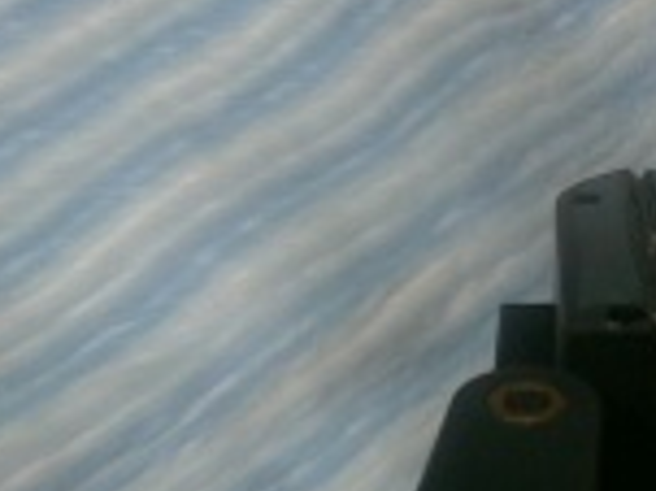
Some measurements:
Query: How far does the camera sit from the spot at x=223, y=349? Give it in centimetres. Return JSON.
Result: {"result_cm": 16}
Query: How far back from the lens is the spot at x=445, y=63? Give it in centimetres. Return JSON.
Result: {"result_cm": 16}
Query: If I'm looking through this camera, how far away is the spot at x=76, y=406? Give it in centimetres. Return JSON.
Result: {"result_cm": 16}
